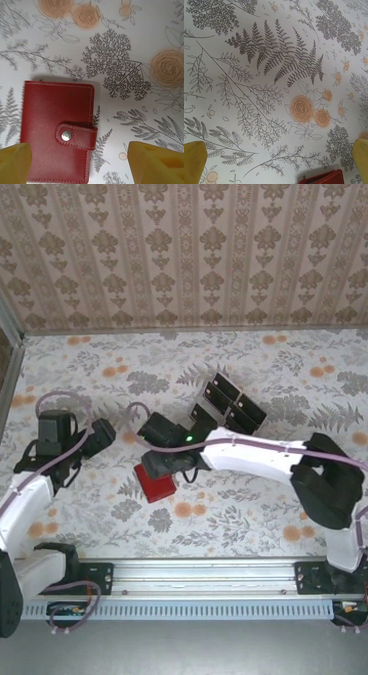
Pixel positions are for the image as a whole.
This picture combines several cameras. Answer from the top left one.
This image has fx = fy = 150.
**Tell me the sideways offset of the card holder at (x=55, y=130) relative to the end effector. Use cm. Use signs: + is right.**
-2.3

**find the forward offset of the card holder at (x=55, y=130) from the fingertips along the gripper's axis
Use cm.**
5.0

